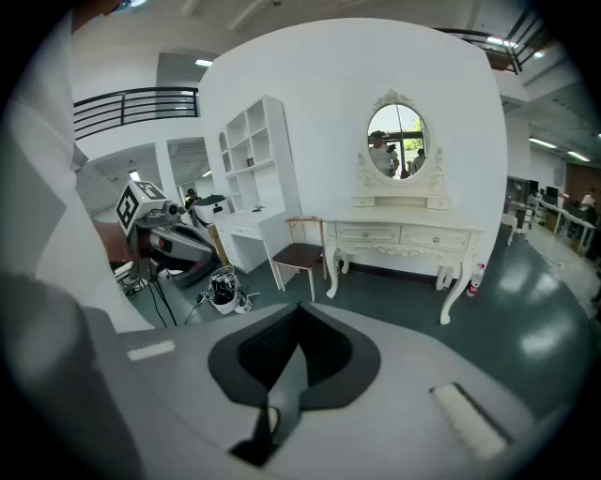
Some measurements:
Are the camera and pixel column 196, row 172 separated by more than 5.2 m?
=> No.
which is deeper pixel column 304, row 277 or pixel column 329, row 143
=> Pixel column 304, row 277.
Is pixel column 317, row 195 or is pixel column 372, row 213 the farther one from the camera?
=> Pixel column 317, row 195.
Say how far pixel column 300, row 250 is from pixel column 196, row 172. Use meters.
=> 3.17 m.
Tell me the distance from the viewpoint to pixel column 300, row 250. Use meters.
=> 1.37 m.
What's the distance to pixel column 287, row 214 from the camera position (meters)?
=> 1.55 m.
